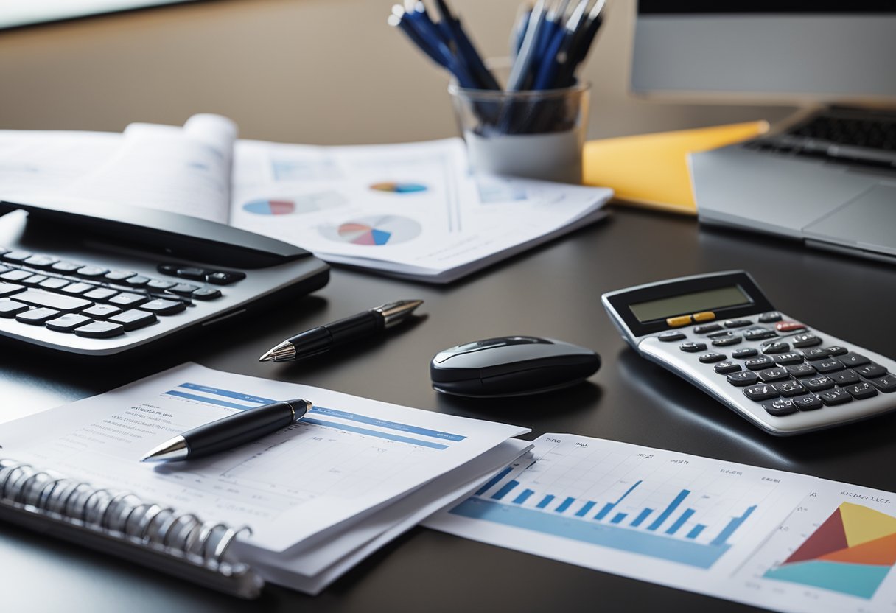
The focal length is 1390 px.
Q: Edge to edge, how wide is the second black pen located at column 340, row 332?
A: Best guess: 0.5 inches.
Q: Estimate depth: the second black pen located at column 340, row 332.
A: Approximately 32.6 inches.
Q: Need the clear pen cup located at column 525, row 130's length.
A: Probably 4.0 inches.
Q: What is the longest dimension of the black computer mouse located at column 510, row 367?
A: I'd put the black computer mouse located at column 510, row 367 at 3.7 inches.
